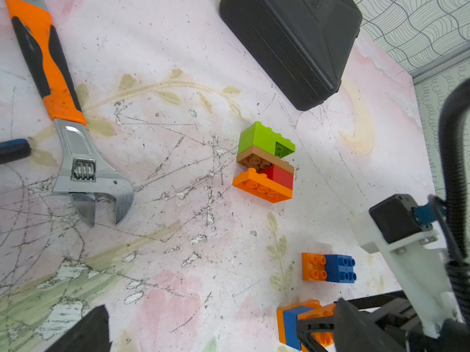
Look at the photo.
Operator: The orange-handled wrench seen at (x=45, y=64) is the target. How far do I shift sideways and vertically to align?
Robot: 5.4 inches left and 3.4 inches up in the tool frame.
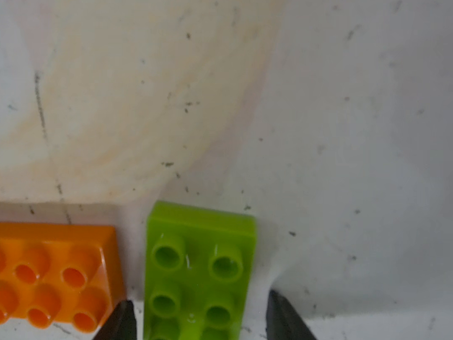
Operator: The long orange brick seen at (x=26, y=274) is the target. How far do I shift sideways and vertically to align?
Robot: 2.2 inches left and 0.7 inches up in the tool frame.
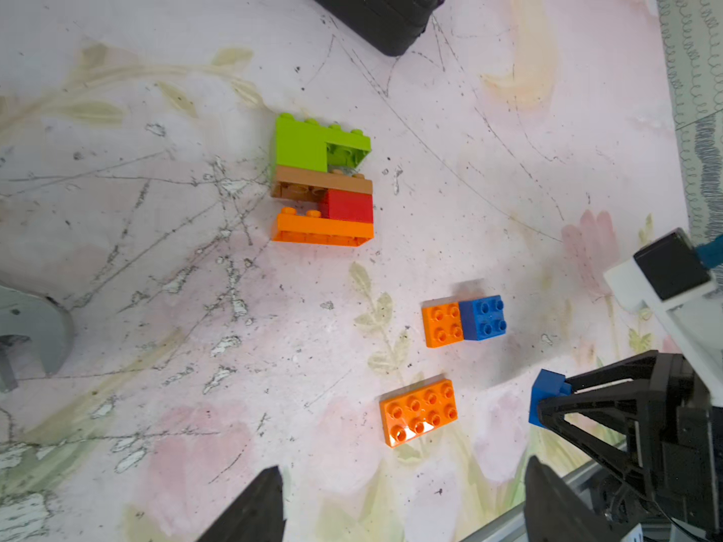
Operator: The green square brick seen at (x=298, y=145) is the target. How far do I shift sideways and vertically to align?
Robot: 2.7 inches left and 2.8 inches up in the tool frame.
